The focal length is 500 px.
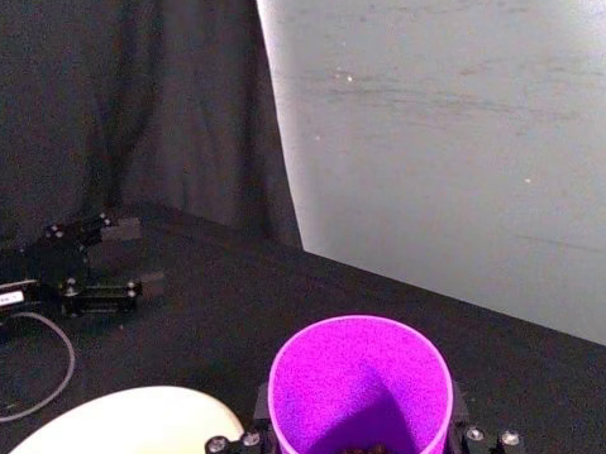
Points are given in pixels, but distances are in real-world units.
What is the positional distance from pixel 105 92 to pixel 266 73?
27.1 cm

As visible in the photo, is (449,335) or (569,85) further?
(569,85)

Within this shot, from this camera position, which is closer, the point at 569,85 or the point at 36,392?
the point at 36,392

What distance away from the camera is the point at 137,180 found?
927 mm

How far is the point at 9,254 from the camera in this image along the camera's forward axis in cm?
39.6

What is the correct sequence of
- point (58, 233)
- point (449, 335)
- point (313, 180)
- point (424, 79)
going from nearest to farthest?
1. point (58, 233)
2. point (449, 335)
3. point (424, 79)
4. point (313, 180)

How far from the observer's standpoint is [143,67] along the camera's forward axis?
85.9cm

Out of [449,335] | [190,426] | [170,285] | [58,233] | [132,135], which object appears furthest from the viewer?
[132,135]

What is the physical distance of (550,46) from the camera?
24.80 inches

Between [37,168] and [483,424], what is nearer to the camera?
[483,424]

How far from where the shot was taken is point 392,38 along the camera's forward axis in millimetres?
783

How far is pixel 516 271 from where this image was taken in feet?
2.539

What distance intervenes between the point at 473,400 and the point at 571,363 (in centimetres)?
9.4

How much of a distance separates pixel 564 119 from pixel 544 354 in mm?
374

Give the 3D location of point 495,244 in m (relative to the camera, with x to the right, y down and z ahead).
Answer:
(0.307, 0.028, 0.783)

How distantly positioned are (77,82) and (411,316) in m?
0.645

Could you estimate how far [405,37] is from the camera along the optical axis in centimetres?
76.7

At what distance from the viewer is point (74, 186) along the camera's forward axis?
0.841m

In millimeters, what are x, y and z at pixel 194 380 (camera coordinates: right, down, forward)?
(-95, 134, 443)

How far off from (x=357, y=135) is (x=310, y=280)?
1.309 ft

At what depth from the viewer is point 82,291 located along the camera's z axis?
383 mm

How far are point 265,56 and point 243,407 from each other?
640 mm

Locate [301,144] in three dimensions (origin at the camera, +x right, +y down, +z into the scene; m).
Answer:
(-0.002, -0.165, 0.999)
